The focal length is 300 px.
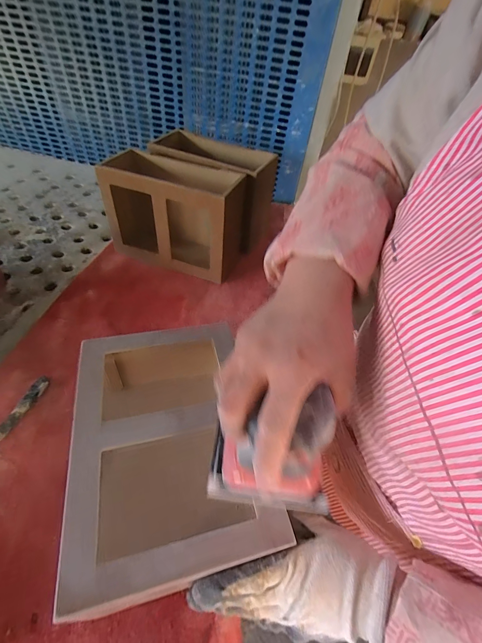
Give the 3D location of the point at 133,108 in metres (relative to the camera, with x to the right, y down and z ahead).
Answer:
(-0.314, -0.622, 0.890)

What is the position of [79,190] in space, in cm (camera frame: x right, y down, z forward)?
(-49.5, -40.1, 93.3)

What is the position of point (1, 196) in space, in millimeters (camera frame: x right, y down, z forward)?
(-667, -350, 850)

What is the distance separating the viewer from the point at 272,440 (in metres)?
0.202

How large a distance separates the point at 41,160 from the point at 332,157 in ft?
3.690

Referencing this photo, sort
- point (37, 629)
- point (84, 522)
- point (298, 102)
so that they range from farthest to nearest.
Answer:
1. point (298, 102)
2. point (37, 629)
3. point (84, 522)

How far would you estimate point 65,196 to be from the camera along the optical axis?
889mm

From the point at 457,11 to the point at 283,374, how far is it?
0.284 meters

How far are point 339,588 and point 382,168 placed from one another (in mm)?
374

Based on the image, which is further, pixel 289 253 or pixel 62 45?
pixel 62 45

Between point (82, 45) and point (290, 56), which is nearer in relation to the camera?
point (290, 56)

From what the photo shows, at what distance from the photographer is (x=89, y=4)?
2.459ft

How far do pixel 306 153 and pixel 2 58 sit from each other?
91.7cm

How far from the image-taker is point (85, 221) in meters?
0.827

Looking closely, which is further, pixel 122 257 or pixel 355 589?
pixel 122 257

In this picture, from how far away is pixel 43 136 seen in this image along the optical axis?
1.011 meters

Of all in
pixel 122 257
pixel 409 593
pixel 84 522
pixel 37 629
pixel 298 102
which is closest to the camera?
pixel 409 593

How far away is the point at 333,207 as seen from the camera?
260mm

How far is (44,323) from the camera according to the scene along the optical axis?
56.7 cm

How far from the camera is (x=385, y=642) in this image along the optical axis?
0.771 ft

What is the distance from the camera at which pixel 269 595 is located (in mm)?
267

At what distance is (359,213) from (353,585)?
0.314m

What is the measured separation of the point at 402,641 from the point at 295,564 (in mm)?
87
